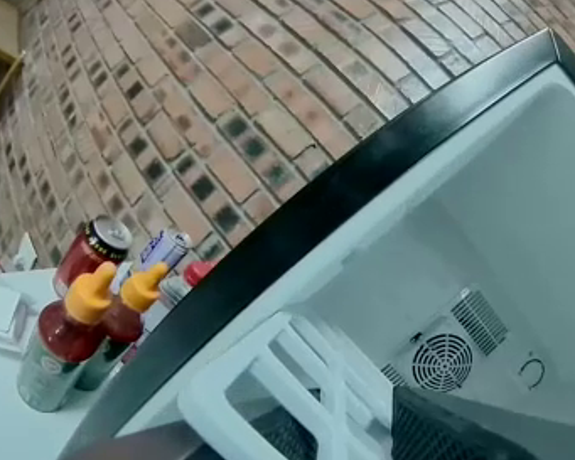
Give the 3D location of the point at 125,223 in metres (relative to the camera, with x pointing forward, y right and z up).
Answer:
(0.520, -0.337, 0.022)

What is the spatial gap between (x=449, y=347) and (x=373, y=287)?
122 millimetres

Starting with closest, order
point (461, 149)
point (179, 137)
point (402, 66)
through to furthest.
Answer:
point (461, 149), point (402, 66), point (179, 137)

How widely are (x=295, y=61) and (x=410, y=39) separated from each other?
238mm

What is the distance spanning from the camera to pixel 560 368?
19.0 cm

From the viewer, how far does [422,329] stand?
259 mm

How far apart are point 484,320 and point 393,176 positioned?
0.935 feet

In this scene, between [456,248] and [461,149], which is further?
[456,248]

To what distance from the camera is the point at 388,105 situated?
433 mm

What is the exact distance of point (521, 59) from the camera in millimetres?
85

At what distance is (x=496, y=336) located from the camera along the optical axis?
0.235 m

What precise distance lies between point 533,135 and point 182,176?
0.523m

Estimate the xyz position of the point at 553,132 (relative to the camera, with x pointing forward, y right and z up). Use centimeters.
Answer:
(9.7, 14.9, 6.7)

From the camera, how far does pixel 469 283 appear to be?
0.831 ft

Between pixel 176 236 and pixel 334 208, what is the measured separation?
13.66 inches

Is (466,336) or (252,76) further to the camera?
(252,76)

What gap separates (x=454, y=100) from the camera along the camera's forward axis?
0.091 metres

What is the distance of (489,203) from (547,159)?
9.1cm

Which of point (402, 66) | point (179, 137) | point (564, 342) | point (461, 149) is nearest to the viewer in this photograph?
point (461, 149)

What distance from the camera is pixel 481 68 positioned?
3.54 inches

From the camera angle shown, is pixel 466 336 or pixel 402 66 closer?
pixel 466 336

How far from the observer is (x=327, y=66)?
0.463 m

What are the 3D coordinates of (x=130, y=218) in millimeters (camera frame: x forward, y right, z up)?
(518, -323, 31)
